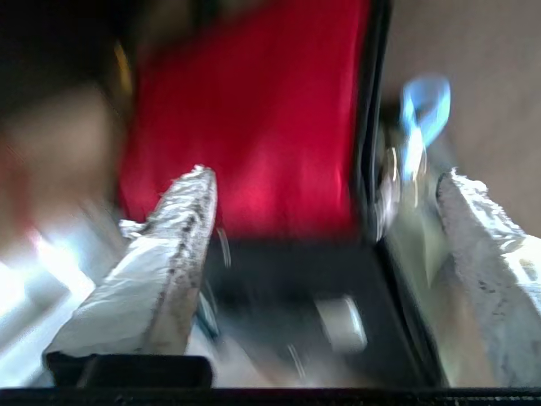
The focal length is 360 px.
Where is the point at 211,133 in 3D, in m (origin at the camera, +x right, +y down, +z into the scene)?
(-0.047, -0.056, 0.298)

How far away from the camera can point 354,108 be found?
211 millimetres

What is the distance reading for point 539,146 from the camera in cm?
26.6

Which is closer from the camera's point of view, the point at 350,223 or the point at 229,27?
the point at 350,223

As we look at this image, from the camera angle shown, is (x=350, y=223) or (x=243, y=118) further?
(x=243, y=118)

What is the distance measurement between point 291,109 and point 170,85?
18.4cm

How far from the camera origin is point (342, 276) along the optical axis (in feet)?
0.82

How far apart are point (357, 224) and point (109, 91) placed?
15.88 inches

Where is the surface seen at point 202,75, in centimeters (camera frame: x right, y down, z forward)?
(-6.2, -11.5, 33.4)

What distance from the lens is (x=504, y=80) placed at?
25.6 cm

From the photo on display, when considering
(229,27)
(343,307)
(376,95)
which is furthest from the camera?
(229,27)

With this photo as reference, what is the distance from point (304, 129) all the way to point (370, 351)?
18.3cm

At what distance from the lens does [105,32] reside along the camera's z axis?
0.37 m

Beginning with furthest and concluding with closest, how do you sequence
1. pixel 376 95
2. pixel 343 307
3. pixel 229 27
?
1. pixel 229 27
2. pixel 343 307
3. pixel 376 95

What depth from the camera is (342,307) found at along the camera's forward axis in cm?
26.9

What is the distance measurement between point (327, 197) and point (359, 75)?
7.5 cm

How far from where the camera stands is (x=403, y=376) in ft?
0.93

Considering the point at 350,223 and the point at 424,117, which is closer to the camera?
the point at 350,223

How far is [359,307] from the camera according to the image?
25.9cm

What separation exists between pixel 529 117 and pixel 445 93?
2.48 inches

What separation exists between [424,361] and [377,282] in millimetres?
78

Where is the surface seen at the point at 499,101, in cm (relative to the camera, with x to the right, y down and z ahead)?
(17.3, -7.7, 26.5)

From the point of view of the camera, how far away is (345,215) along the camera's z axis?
0.21 m
